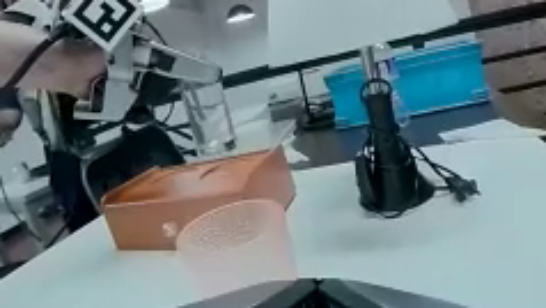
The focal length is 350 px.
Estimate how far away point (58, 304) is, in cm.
32.0
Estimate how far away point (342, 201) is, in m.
0.455
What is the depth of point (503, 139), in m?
0.509
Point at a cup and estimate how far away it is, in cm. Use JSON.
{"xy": [228, 235], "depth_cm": 25.9}
